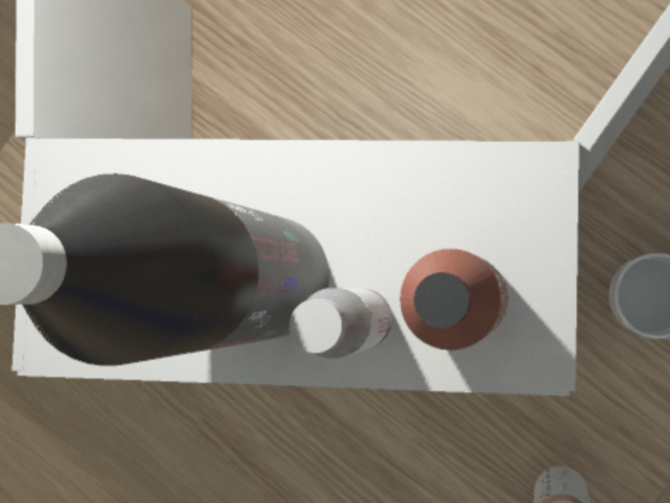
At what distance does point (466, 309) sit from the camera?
0.467m

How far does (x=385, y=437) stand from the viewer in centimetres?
92.4

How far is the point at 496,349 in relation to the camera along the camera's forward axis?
602 millimetres

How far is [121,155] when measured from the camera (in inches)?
26.55

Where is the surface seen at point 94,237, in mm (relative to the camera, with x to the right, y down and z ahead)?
(-96, -6, 371)

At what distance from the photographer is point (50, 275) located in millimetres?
344

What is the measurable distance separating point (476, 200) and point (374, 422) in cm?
38.7

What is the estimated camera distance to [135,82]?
0.858 metres

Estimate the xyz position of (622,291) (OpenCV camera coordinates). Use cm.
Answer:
(29.2, 4.1, 86.8)

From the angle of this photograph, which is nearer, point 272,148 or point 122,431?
point 272,148

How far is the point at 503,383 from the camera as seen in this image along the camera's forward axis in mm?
600

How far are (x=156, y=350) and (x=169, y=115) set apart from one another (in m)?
0.559

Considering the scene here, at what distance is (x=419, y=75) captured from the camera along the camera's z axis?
3.058 feet

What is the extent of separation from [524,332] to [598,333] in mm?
311

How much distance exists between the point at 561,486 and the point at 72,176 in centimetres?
49.0
